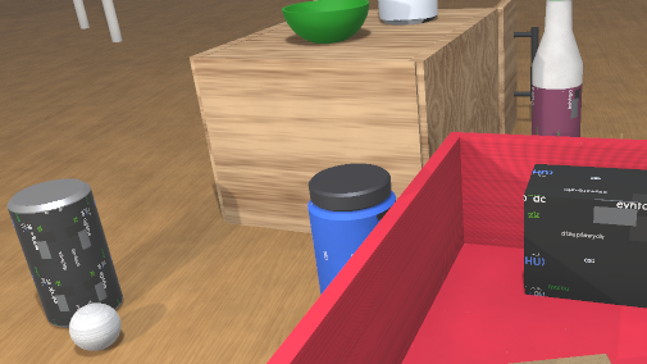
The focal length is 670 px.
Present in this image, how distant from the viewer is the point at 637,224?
50.3 centimetres

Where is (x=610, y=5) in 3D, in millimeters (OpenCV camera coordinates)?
(839, -518, 1880)

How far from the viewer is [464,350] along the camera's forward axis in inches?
20.34

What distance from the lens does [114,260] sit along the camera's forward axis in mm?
750

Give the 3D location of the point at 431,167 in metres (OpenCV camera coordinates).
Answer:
(0.093, -0.013, 0.570)

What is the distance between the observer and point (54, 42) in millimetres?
2153

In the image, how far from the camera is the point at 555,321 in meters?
0.534

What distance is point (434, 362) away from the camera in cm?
50.9

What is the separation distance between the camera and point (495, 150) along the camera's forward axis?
62.3 centimetres

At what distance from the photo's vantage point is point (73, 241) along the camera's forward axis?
0.605m

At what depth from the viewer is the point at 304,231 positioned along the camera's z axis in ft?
2.477

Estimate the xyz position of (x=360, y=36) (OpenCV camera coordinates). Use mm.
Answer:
(43, -163, 756)
